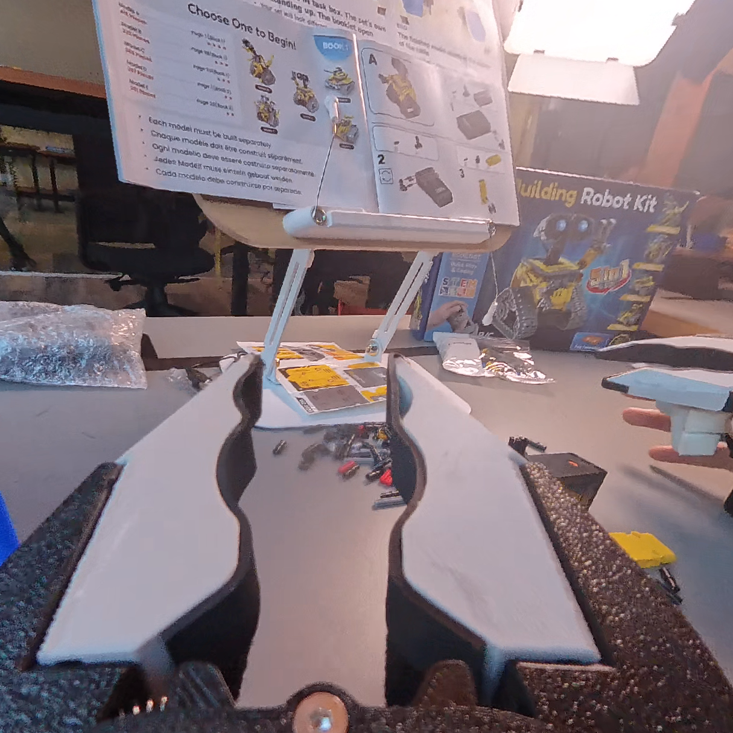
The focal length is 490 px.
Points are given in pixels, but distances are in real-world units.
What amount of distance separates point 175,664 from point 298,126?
0.352 meters

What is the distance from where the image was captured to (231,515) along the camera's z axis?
0.260 feet

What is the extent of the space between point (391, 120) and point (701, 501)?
37.7 cm

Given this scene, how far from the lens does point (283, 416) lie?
0.403m

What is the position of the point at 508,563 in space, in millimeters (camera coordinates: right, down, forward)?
(22, 31, 74)

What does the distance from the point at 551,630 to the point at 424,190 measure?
0.391 metres

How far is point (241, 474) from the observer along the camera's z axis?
0.098 m

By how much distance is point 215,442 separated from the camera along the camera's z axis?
97mm

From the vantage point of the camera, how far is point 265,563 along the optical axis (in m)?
0.248

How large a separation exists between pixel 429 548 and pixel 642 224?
0.710m

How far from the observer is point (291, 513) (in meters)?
0.290

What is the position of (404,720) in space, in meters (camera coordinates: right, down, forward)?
(0.004, 0.038, 0.049)

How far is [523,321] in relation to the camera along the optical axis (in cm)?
69.2

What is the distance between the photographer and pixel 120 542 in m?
0.073

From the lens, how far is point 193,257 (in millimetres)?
2311

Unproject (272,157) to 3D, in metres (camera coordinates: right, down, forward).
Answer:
(-0.064, -0.135, 0.332)
